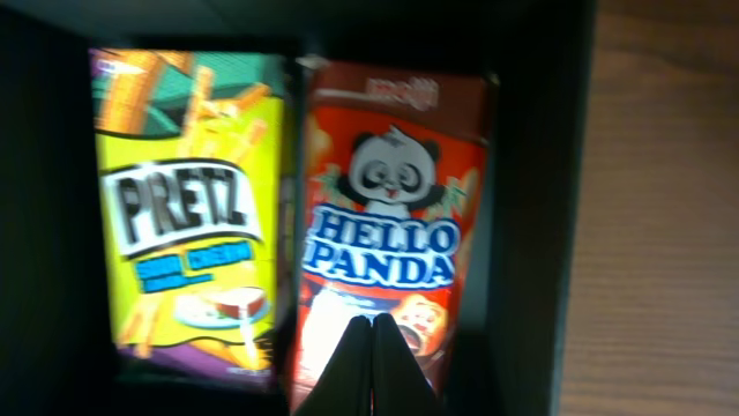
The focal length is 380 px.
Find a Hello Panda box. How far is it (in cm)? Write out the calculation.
Location: (396, 123)
Edge pixels: (306, 234), (470, 251)
Size in pixels = sqrt((470 - 306)^2 + (251 - 234)^2) = 165 px
Actual size ≈ 6.4 cm
Distance from the camera = focal length * actual size / size in pixels = 380 * 6.4 / 165 = 14.7 cm
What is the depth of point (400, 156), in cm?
13.8
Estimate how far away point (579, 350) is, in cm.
19.6
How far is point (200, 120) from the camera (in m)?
0.158
